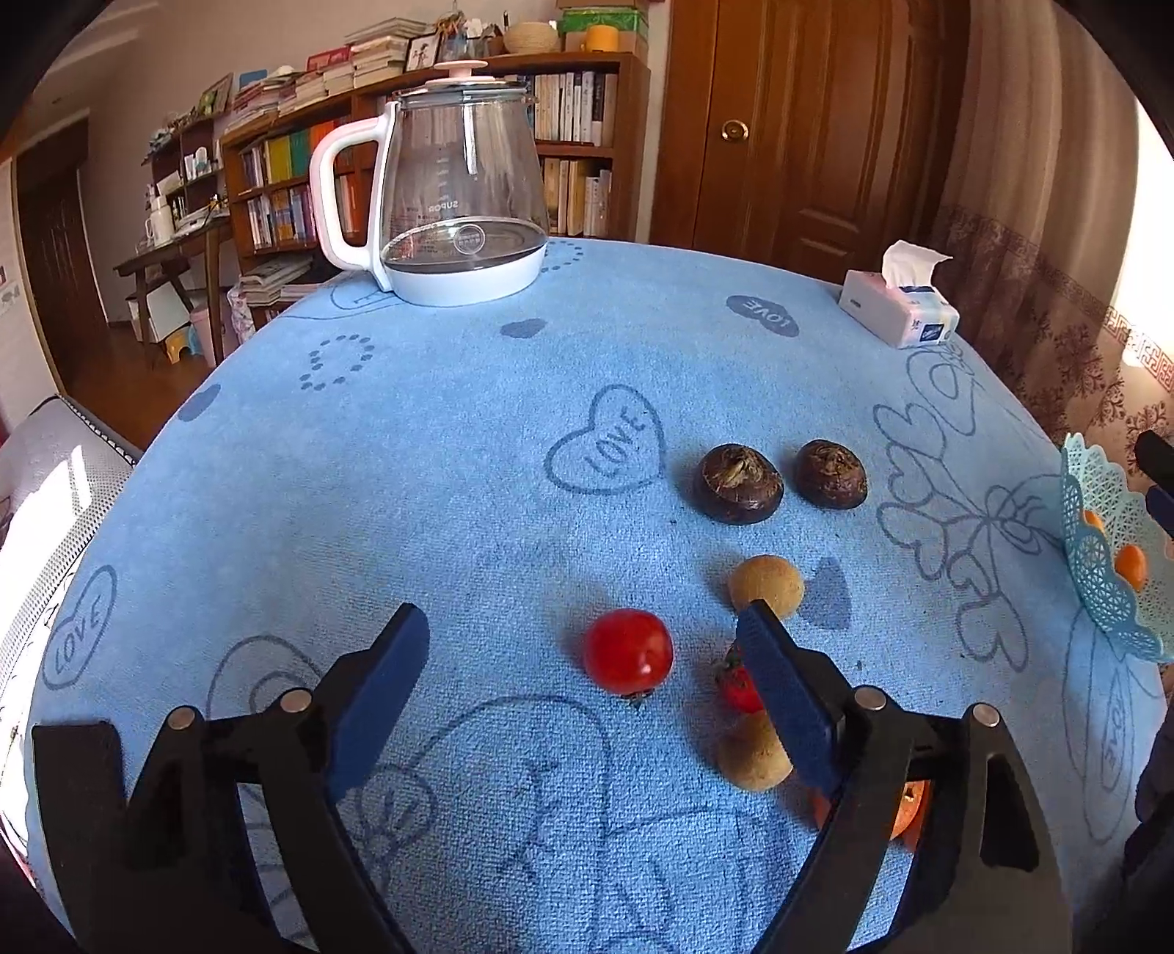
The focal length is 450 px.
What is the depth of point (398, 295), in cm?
33.7
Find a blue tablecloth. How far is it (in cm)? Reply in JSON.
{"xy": [456, 478], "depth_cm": 20.3}
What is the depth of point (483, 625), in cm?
15.5
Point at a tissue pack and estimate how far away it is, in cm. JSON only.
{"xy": [899, 312], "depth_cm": 33.3}
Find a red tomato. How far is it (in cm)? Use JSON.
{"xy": [628, 652], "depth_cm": 13.0}
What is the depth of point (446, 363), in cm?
26.5
